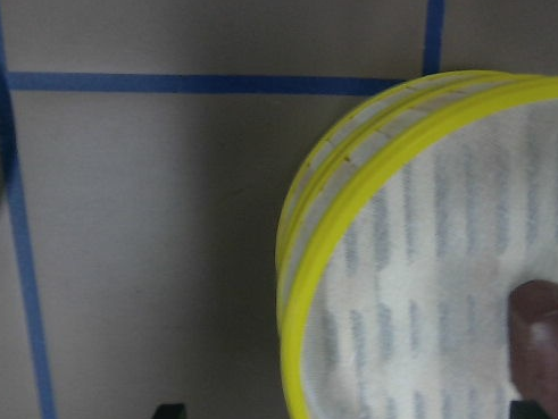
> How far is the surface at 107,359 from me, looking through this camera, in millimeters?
345 mm.
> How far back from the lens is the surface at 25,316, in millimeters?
336 mm.
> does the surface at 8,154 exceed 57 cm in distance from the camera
No.
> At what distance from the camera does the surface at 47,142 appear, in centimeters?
31 cm.
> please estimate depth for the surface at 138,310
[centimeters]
34 cm.
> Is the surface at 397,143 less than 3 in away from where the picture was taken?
No.
